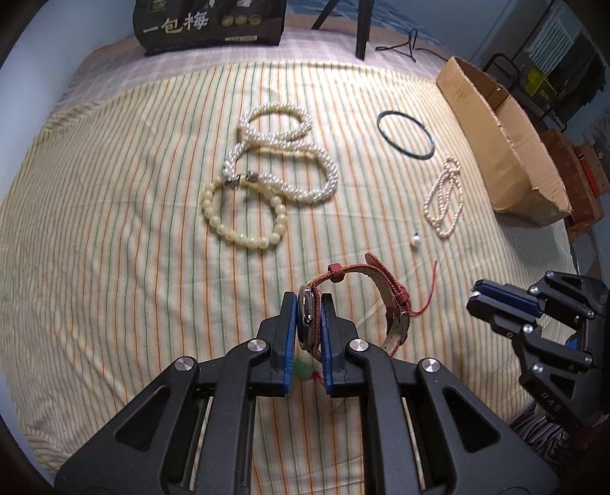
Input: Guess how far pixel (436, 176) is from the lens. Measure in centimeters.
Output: around 20.1 cm
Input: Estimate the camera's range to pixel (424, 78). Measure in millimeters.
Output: around 287 mm
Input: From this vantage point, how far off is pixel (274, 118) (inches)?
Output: around 7.7 in
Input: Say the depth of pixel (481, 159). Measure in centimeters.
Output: around 21.2 cm
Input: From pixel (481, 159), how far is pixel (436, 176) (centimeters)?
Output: around 8.8 cm
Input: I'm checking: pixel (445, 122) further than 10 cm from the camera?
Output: yes
